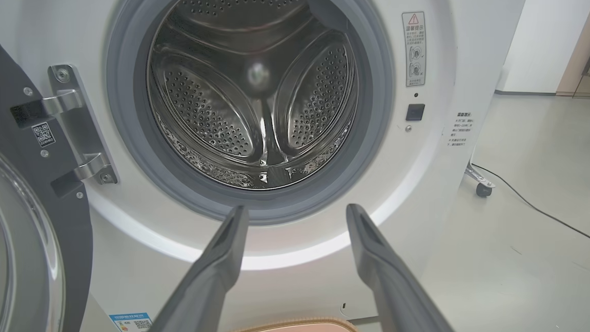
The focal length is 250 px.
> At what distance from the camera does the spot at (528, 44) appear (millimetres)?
2198
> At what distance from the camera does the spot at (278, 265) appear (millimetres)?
390
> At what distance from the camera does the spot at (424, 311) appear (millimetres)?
61
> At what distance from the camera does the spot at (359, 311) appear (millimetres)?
492
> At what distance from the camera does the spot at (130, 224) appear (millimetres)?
321
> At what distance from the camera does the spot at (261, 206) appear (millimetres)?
365
